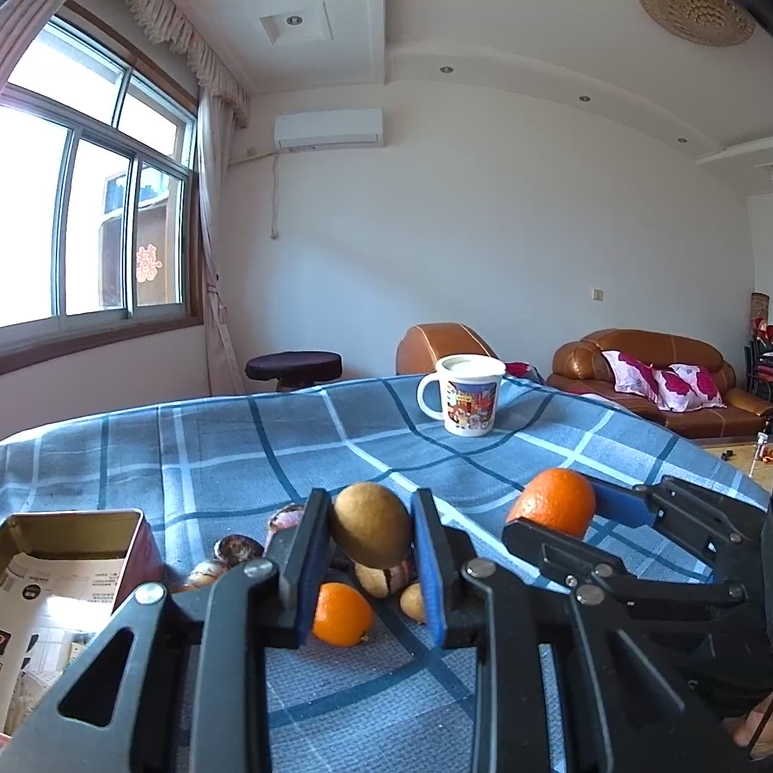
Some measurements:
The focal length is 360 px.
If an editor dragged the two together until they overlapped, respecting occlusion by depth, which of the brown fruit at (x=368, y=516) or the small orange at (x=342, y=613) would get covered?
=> the small orange
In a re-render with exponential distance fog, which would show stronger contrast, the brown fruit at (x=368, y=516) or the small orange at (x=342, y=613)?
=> the brown fruit
